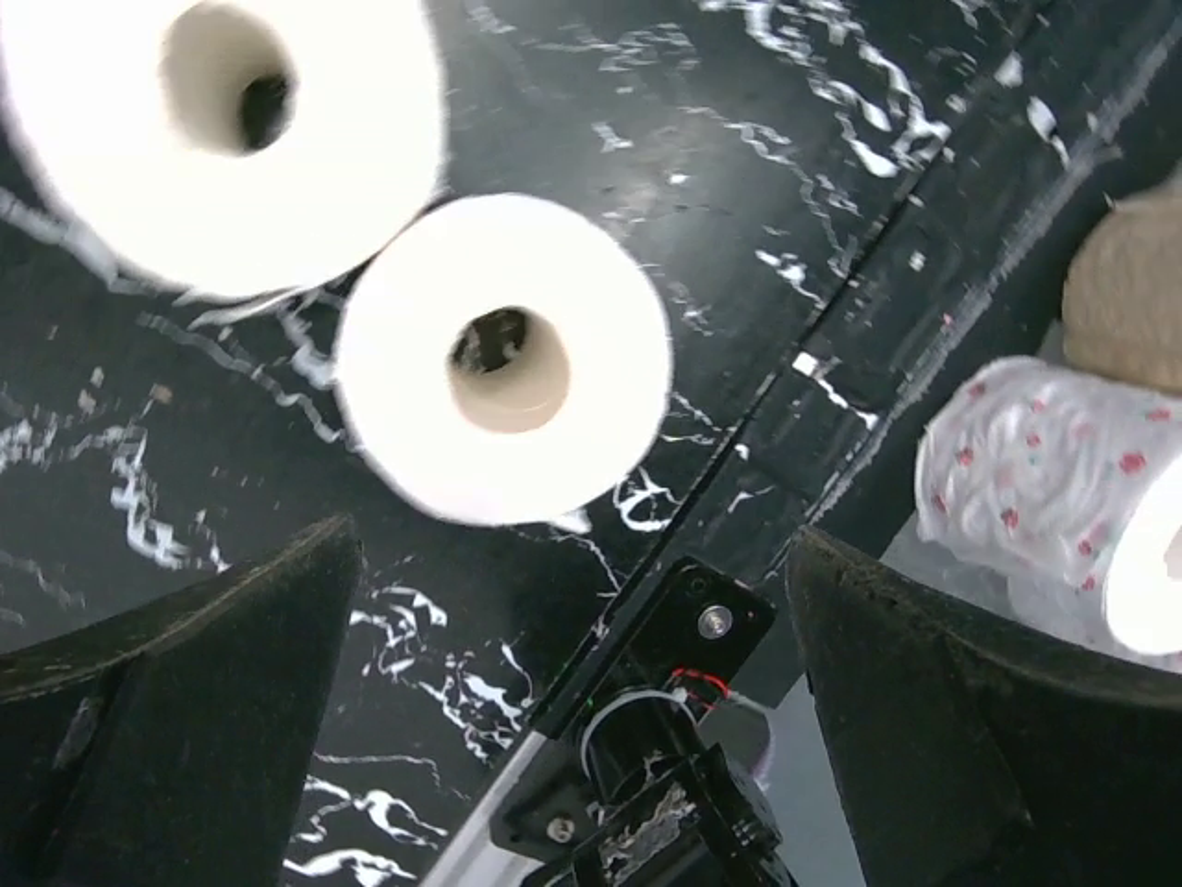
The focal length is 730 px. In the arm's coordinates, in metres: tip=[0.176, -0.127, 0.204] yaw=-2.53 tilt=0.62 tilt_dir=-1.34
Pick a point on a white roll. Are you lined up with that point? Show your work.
White roll: at (514, 444)
Where the gripper would land if it went straight down: (500, 420)
Offset right in the picture ≈ 0.004 m
Offset up in the picture ≈ -0.006 m
Picture right, in the arm's axes = (cos(yaw), sin(yaw)) = (cos(-2.53), sin(-2.53)) = (-0.819, -0.574)
Picture up, in the arm's axes = (-sin(yaw), cos(yaw)) = (0.574, -0.819)
Move = offset right · picture right + offset up · picture up = 0.004 · (-0.819, -0.574) + (-0.006) · (0.574, -0.819) = (-0.007, 0.003) m
New position = tip + move = (0.176, -0.127) + (-0.007, 0.003) = (0.169, -0.124) m
Length of the move = √((-0.007)² + 0.003²) = 0.008 m
Lined up (within 0.02 m)? 0.008 < 0.02, so yes
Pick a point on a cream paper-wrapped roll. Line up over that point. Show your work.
Cream paper-wrapped roll: at (1048, 470)
Where the gripper would land if it went straight down: (500, 420)
Offset right in the picture ≈ 0.248 m
Offset up in the picture ≈ -0.044 m
Picture right, in the arm's axes = (cos(yaw), sin(yaw)) = (cos(-2.53), sin(-2.53)) = (-0.819, -0.574)
Picture up, in the arm's axes = (-sin(yaw), cos(yaw)) = (0.574, -0.819)
Move = offset right · picture right + offset up · picture up = 0.248 · (-0.819, -0.574) + (-0.044) · (0.574, -0.819) = (-0.228, -0.106) m
New position = tip + move = (0.176, -0.127) + (-0.228, -0.106) = (-0.052, -0.233) m
Length of the move = √((-0.228)² + (-0.106)²) = 0.251 m
Lined up before the move (within 0.02 m)? 0.251 ≥ 0.02, so no
